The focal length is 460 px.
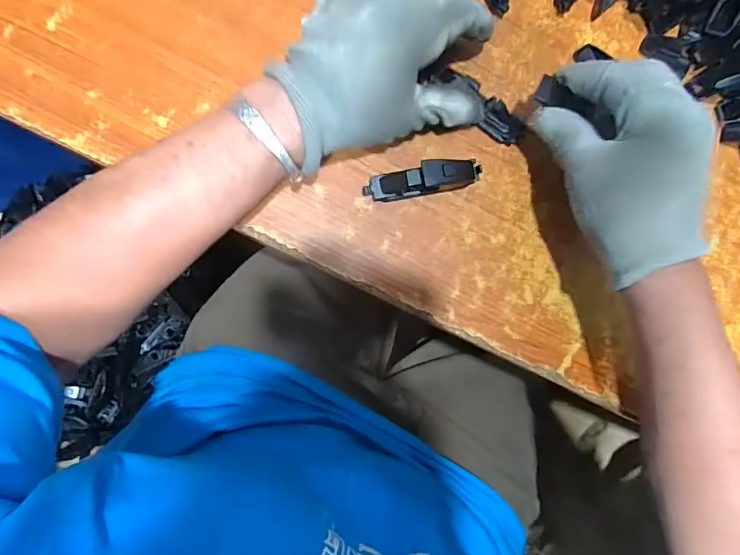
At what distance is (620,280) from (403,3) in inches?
7.81

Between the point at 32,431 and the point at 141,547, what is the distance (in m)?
0.071

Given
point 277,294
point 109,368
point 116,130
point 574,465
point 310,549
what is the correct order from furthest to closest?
point 109,368, point 574,465, point 277,294, point 116,130, point 310,549

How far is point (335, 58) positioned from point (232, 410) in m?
0.272

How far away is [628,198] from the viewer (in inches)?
10.04

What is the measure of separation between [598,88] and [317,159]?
17.1cm

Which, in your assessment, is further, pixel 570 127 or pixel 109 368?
pixel 109 368

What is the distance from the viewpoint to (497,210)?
33.2 centimetres

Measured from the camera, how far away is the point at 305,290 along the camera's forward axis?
15.77 inches

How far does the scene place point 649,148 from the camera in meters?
0.246

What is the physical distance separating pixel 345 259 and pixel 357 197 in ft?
0.145

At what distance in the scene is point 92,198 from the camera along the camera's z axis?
245 millimetres

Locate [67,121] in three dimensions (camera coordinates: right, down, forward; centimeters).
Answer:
(-19.6, -10.1, 29.4)

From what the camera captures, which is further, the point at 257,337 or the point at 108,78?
the point at 257,337

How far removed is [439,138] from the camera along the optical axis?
12.90 inches

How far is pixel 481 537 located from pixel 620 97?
12.99 inches

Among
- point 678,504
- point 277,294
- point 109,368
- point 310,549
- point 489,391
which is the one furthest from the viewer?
point 109,368

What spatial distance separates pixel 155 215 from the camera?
0.248 m

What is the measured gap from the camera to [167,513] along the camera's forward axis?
211mm

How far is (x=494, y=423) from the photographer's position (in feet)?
1.537

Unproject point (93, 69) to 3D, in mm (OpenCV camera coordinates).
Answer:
(-182, -137, 298)

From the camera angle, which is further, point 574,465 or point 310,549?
point 574,465

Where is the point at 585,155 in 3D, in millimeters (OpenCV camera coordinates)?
(127, -72, 271)
